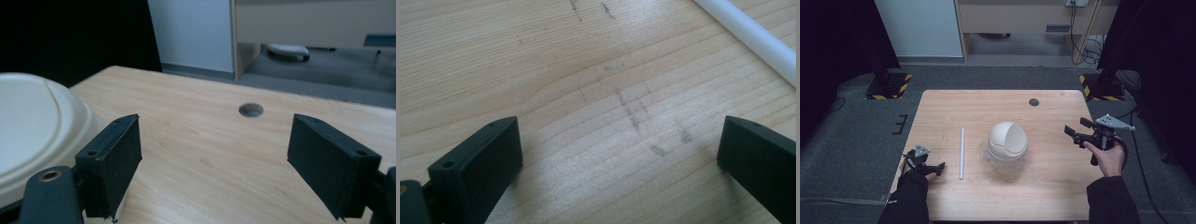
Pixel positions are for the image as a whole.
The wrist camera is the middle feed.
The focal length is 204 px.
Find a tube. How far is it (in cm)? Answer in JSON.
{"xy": [755, 39], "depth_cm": 13.4}
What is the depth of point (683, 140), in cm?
10.6
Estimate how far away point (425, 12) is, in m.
0.145
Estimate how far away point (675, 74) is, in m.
0.124
